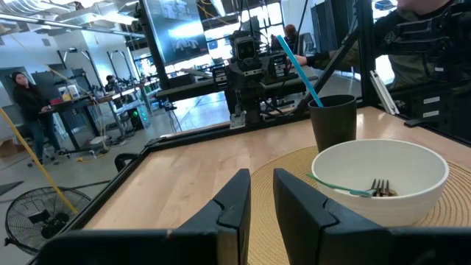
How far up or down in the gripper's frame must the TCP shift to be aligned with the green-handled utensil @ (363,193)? Go 4 inches down.
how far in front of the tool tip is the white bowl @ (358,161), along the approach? 9 inches.
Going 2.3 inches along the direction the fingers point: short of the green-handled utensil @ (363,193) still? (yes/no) Yes
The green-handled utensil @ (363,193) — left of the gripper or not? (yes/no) No
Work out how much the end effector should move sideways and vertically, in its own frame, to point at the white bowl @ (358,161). Go 7 inches right and 4 inches down.
